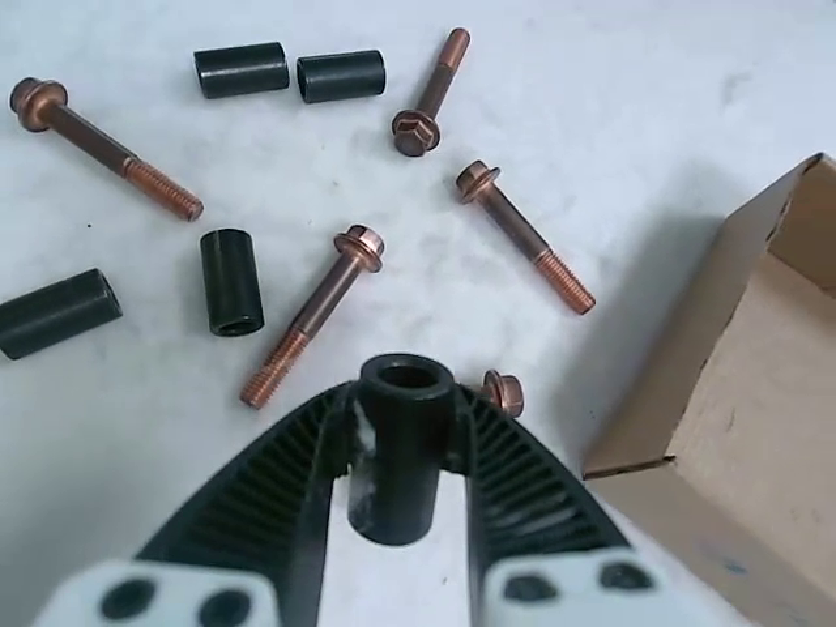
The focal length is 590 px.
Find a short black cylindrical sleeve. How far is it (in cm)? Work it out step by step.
Location: (401, 472)
Edge pixels: (404, 545), (406, 354)
Apparent size = √((406 − 404)² + (545 − 354)²) = 191 px
Actual size ≈ 4.1 cm
Distance from the camera = focal length × actual size ÷ apparent size = 590 × 4.1 ÷ 191 = 12.7 cm
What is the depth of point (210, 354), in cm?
20.1
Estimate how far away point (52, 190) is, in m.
0.213
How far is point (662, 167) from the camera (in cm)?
26.8
